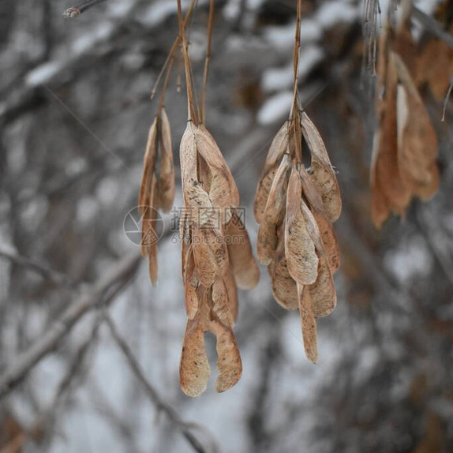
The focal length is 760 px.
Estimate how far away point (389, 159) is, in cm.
33.4
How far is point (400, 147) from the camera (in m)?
0.33
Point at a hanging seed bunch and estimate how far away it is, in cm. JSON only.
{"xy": [399, 136], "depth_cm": 32.6}
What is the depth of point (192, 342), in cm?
27.1
